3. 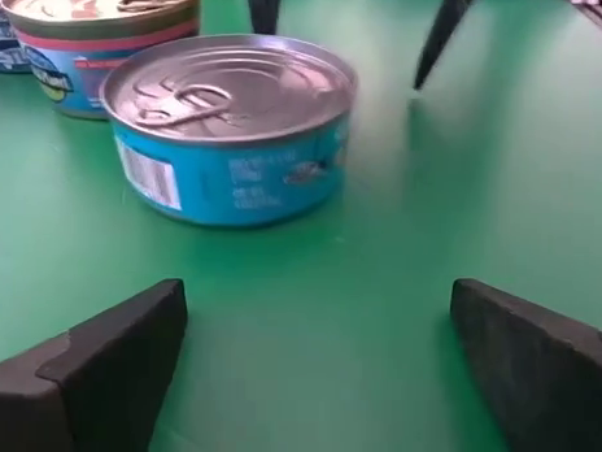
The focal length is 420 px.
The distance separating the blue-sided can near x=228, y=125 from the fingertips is 56 mm.
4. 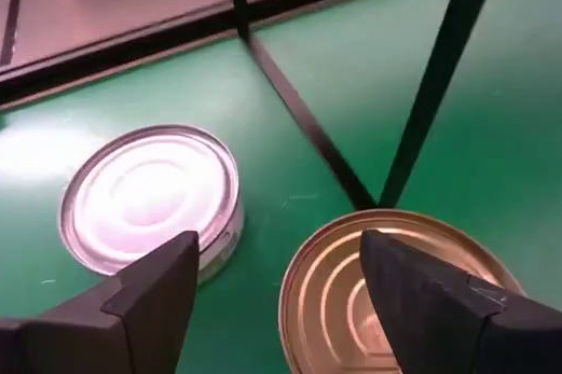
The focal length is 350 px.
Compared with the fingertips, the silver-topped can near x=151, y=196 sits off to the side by 54 mm to the left.
